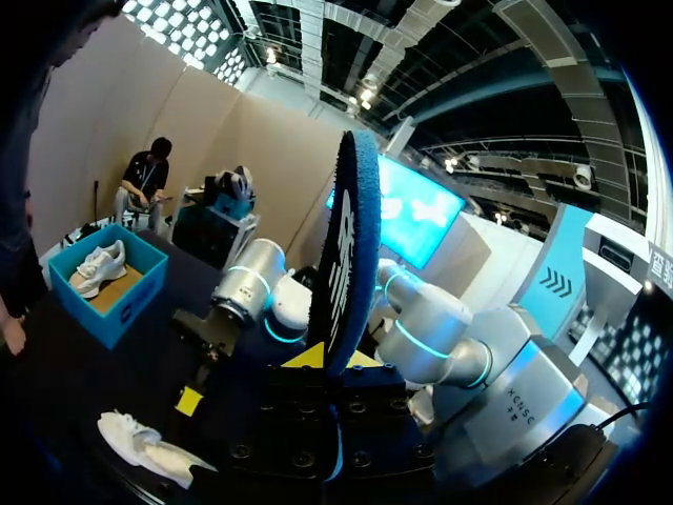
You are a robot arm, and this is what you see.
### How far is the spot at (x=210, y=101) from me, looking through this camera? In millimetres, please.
The spot at (x=210, y=101) sits about 1690 millimetres away.

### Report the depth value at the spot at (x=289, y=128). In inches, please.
Around 80.4 inches.

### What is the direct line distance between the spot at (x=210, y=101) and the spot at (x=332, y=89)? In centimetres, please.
Somewhere around 474.4 centimetres.

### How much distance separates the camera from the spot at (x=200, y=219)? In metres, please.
1.821 metres or so.

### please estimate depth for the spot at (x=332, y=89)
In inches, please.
198.5 inches from the camera.

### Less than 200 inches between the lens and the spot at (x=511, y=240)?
Yes.

